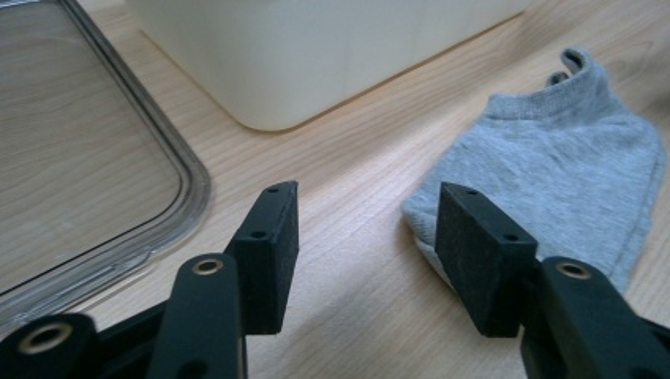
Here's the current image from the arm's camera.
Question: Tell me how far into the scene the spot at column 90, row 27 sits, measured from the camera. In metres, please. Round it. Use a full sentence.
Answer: The camera is separated from the spot at column 90, row 27 by 0.25 metres.

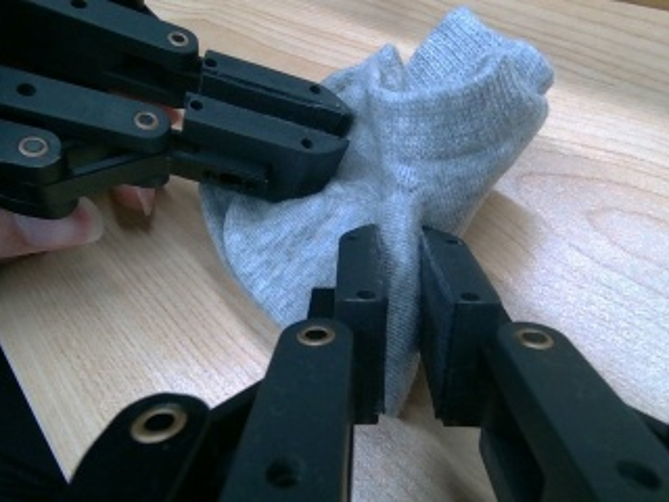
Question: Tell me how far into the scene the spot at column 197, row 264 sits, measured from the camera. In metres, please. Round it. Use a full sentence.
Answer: The camera is separated from the spot at column 197, row 264 by 0.14 metres.

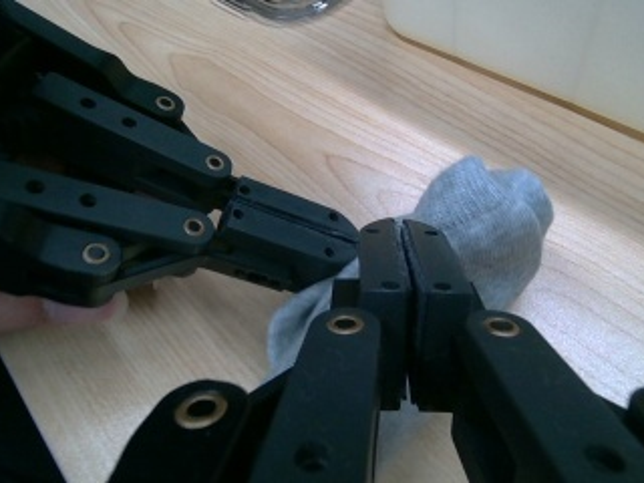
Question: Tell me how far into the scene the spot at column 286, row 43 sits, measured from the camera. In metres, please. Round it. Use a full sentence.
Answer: The camera is separated from the spot at column 286, row 43 by 0.24 metres.

